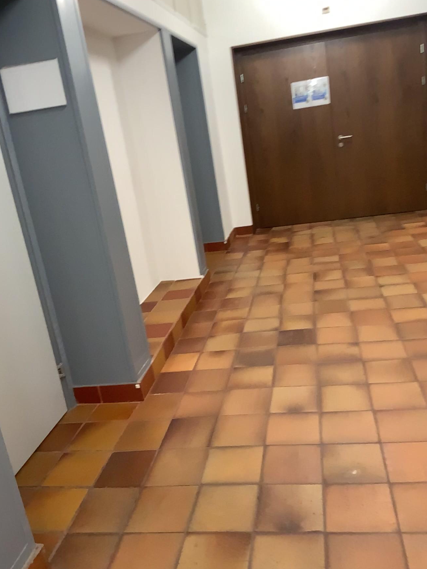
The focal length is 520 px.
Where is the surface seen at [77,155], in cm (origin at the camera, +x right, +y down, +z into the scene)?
(-67, -63, 255)

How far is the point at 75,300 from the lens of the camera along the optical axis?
2800 mm

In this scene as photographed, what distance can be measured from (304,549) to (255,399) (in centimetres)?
102

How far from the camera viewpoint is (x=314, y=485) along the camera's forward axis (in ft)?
6.71

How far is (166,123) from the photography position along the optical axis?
13.9 feet

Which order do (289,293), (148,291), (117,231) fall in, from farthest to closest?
1. (148,291)
2. (289,293)
3. (117,231)

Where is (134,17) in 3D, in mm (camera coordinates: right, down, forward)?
(-541, -1821, 3505)

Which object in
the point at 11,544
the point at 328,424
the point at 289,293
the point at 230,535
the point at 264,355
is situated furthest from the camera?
the point at 289,293

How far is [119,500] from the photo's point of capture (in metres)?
2.14

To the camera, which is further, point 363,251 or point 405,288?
point 363,251

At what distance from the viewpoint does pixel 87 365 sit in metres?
2.93

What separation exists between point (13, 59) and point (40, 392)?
163 cm

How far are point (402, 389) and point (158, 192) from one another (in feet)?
8.82

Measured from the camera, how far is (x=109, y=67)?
13.7 feet

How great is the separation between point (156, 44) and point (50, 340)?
2556 millimetres

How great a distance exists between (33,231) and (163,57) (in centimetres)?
214

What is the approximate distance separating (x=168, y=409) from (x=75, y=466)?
0.57 m

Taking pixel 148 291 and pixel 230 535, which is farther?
pixel 148 291

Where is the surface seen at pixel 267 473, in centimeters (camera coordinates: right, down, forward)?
(22, 77, 216)

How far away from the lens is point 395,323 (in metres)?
3.32

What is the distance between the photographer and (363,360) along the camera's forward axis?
294cm

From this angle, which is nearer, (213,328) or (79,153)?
(79,153)

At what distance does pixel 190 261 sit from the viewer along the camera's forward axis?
4641mm
